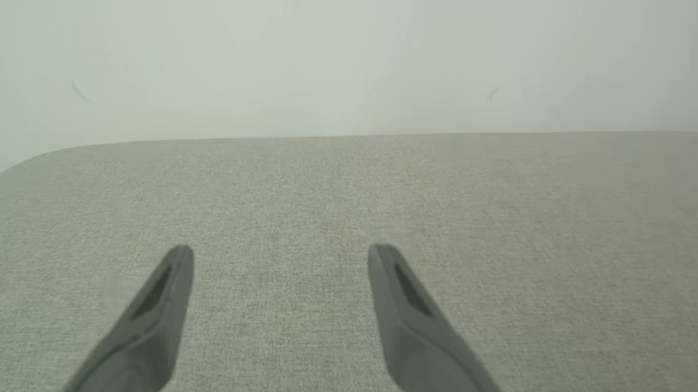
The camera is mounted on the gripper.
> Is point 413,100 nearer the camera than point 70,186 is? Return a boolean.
False
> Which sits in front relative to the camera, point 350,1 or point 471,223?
Point 471,223
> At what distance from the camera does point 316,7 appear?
0.604 m
